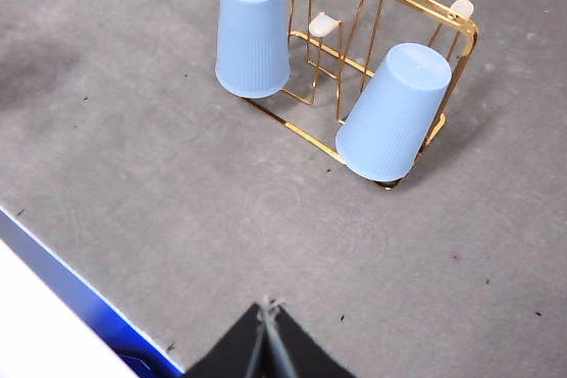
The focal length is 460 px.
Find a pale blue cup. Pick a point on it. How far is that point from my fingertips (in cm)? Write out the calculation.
Where the fingertips would meet: at (269, 313), depth ≈ 13.4 cm
Pale blue cup: at (252, 68), depth ≈ 45.9 cm
Ahead = object depth - fingertip depth = 45.9 - 13.4 = 32.5 cm
Right of the fingertips ≈ -1.8 cm
Down from the fingertips ≈ -18.2 cm
Total distance = sqrt(ahead^2 + right^2 + down^2) = sqrt(32.5^2 + (-1.8)^2 + (-18.2)^2) = 37.3 cm
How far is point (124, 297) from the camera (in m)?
0.438
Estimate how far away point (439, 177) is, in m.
0.501
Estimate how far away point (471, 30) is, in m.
0.363
